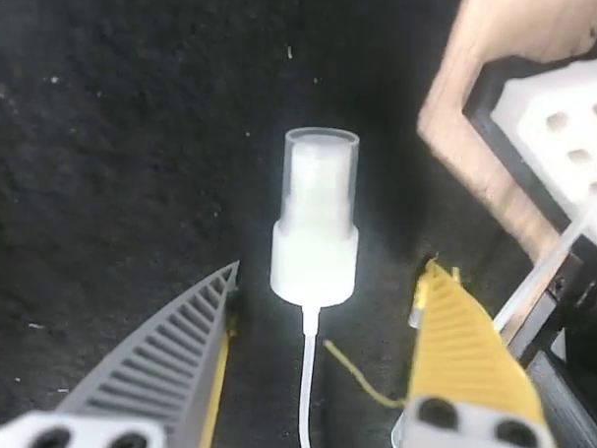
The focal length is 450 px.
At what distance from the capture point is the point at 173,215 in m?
0.13

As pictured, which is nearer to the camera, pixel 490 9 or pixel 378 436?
pixel 490 9

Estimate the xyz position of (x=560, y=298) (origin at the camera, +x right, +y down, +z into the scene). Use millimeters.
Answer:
(82, 23, 142)

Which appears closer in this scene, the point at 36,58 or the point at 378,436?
the point at 36,58

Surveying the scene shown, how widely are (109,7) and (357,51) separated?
0.06 m

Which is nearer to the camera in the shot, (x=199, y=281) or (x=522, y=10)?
(x=522, y=10)

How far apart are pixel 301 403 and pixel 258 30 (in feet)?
0.41

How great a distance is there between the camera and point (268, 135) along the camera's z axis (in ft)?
0.40

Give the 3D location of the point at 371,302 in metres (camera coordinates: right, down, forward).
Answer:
(0.023, 0.025, 0.144)

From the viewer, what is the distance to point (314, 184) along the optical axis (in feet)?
0.34

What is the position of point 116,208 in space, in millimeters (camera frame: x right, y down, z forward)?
(-53, -5, 131)

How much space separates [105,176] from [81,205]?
12 mm

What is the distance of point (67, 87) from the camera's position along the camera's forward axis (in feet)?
0.38

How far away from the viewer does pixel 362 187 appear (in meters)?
0.13

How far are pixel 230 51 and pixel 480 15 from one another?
62 mm

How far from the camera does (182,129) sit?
4.77 inches

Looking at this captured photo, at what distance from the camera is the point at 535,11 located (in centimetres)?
10.7

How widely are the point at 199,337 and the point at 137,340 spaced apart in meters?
0.01

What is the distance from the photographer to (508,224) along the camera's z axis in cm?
13.2

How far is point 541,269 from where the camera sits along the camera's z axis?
13.7cm

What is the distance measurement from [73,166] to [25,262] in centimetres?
3.7
